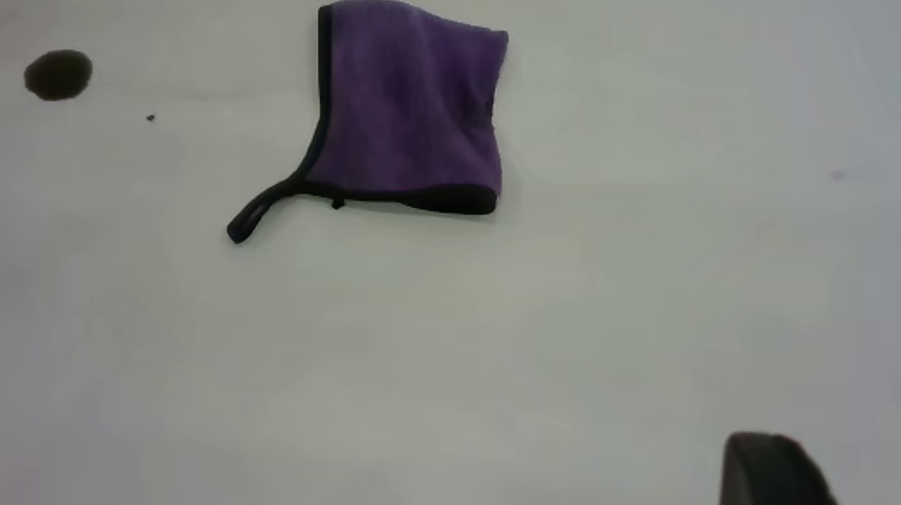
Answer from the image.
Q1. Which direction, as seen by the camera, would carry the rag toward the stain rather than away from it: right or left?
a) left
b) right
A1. a) left

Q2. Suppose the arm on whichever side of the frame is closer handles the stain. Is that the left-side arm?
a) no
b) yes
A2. b) yes

